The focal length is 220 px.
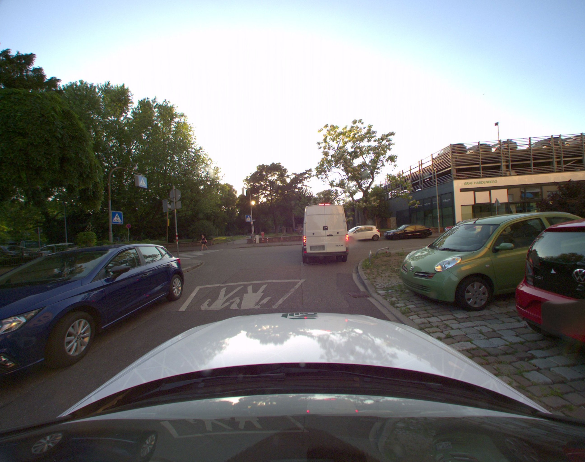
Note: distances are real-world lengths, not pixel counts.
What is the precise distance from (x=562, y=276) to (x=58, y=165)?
10227mm

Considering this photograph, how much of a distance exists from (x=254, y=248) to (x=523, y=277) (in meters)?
18.7

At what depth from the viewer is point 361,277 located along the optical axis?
254 inches

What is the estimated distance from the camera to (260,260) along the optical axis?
1120 centimetres

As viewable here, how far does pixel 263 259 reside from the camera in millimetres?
11686

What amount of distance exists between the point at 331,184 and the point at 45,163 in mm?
20304

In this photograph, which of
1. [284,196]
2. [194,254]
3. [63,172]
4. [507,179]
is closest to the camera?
[63,172]

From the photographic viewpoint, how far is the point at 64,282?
9.49ft

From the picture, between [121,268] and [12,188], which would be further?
[12,188]

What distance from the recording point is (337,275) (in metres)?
7.28

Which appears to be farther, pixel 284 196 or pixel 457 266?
pixel 284 196

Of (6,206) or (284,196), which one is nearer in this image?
(6,206)

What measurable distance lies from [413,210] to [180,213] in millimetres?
31700

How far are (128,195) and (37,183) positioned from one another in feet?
70.5

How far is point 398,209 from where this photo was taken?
37.1 metres

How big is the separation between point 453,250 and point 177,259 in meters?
6.28

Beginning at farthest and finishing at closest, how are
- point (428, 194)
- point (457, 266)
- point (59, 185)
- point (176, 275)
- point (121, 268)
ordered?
1. point (428, 194)
2. point (59, 185)
3. point (176, 275)
4. point (457, 266)
5. point (121, 268)

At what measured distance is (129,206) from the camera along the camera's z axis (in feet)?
85.6

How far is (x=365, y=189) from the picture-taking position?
2820 cm

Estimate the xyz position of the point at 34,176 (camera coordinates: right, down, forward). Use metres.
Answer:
(-7.01, -1.40, 5.84)

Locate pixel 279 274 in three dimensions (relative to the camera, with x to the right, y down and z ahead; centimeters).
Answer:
(-58, 154, 762)

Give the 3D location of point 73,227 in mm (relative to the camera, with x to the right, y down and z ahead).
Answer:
(-30093, -286, 29528)

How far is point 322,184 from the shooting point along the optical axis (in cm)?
2457
